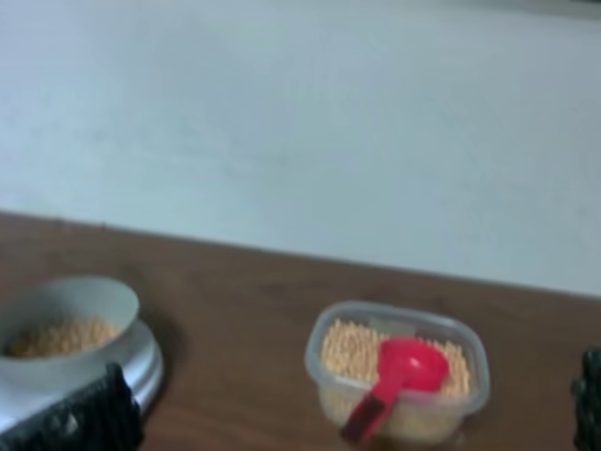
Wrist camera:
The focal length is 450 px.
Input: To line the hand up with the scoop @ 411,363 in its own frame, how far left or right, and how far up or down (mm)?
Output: Right by 57 mm, then down by 185 mm.
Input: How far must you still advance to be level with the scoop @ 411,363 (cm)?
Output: 24.1 cm.
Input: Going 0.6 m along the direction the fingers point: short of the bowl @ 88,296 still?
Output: No.
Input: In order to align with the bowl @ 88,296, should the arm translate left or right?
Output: Left.
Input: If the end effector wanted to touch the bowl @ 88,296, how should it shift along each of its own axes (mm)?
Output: Left by 249 mm, then down by 151 mm, then forward by 295 mm.
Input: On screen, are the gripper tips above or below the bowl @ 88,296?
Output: Below.
